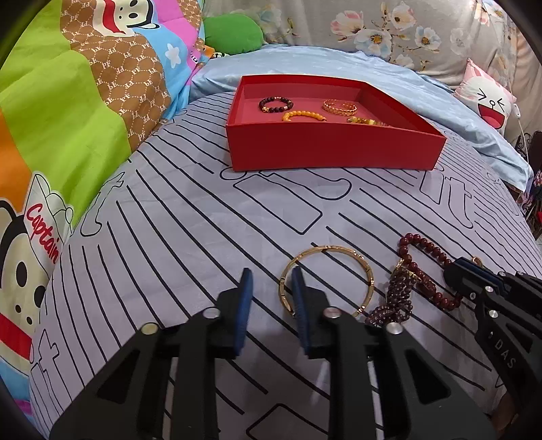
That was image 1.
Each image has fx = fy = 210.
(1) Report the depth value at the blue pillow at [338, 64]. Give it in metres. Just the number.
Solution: 0.526
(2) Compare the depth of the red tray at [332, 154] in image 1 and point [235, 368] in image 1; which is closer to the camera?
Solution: point [235, 368] in image 1
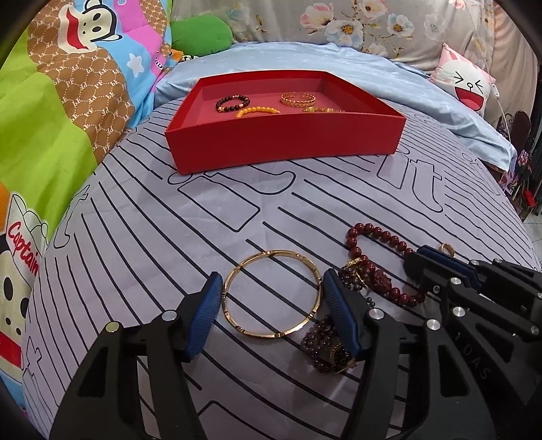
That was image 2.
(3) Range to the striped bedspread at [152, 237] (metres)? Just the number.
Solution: 0.144
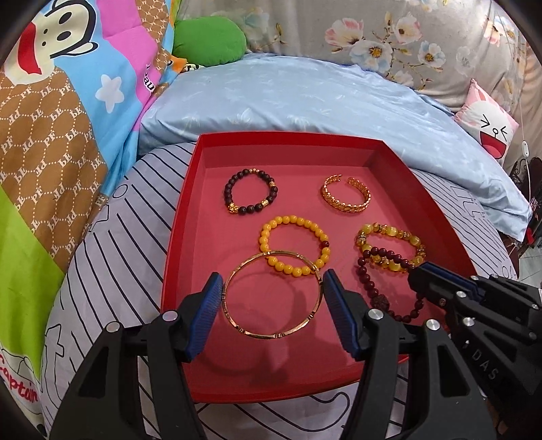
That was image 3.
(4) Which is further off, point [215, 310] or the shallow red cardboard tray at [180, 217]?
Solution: shallow red cardboard tray at [180, 217]
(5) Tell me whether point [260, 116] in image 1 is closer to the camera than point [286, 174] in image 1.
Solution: no
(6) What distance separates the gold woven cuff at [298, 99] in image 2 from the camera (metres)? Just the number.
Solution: 0.319
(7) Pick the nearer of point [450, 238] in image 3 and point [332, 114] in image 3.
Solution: point [450, 238] in image 3
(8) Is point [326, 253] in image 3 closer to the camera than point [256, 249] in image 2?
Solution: no
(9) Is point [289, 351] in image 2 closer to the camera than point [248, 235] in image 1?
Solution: yes
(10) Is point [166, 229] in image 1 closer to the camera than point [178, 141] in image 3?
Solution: yes
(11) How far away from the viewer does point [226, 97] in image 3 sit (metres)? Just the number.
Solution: 0.328
